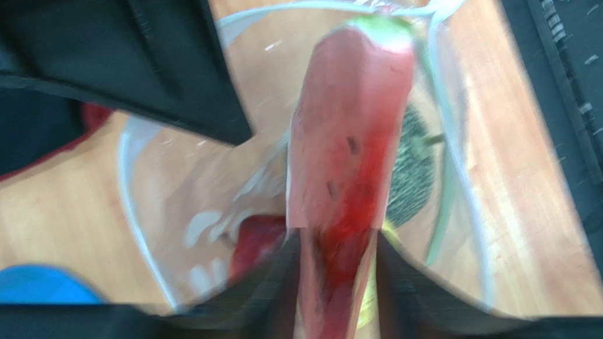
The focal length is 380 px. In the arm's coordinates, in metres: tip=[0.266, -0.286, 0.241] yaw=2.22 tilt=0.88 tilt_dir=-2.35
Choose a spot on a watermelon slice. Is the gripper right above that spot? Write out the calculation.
Watermelon slice: at (349, 129)
Where the gripper would land: (339, 241)
Gap right in the image: about 0.008 m
Gap up in the image: about 0.039 m
Image right, in the arm's axes = (cos(yaw), sin(yaw)) = (cos(2.22), sin(2.22)) = (-0.605, 0.797)
Image up, in the arm's axes = (-sin(yaw), cos(yaw)) = (-0.797, -0.605)
Move = gap right * image right + gap up * image up = 0.008 * (-0.605, 0.797) + 0.039 * (-0.797, -0.605) = (-0.036, -0.017) m
Goal = tip + move = (0.266, -0.286) + (-0.036, -0.017) = (0.230, -0.303) m
Distance to move = sqrt((-0.036)^2 + (-0.017)^2) = 0.040 m
Lined up (within 0.02 m)? 0.040 >= 0.02, so no
